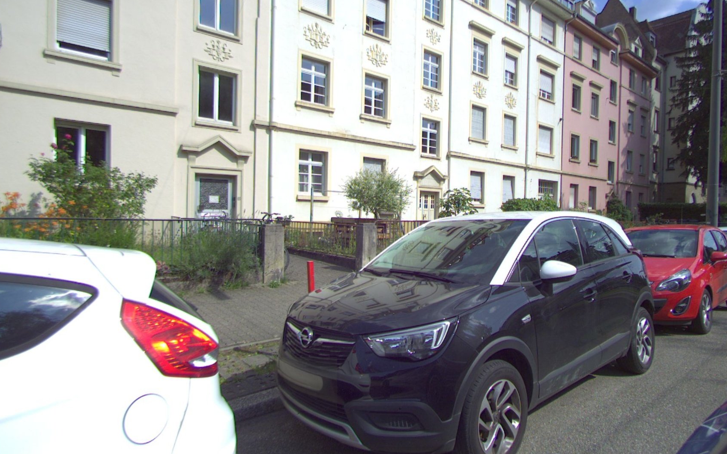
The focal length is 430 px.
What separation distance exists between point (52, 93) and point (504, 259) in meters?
11.4

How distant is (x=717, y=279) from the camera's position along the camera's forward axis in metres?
6.00

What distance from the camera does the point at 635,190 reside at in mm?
34588

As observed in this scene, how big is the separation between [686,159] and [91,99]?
42932 millimetres

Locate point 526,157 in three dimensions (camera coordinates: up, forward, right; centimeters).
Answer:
(382, 2409, 937)

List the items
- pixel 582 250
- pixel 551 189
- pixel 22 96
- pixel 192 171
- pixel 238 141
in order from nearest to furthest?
pixel 582 250 → pixel 22 96 → pixel 192 171 → pixel 238 141 → pixel 551 189

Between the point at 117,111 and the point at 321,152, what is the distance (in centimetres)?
658

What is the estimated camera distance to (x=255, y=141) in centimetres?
1394

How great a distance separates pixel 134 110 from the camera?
11639mm

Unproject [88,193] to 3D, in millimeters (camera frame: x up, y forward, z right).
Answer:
(765, 10022, -6387)

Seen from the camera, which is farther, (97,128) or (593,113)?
(593,113)

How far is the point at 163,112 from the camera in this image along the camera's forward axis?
12.1 metres

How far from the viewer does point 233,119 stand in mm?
13666

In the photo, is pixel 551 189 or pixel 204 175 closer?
pixel 204 175

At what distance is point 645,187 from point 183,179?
37.7 metres

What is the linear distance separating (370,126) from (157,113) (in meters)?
7.81

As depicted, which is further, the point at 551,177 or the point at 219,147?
the point at 551,177

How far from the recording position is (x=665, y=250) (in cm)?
743

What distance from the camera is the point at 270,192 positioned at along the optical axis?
46.7 ft

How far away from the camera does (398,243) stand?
160 inches

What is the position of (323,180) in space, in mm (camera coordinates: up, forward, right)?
(1679, 15841, -1486)

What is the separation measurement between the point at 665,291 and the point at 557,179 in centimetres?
2301

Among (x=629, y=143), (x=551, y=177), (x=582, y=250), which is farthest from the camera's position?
(x=629, y=143)
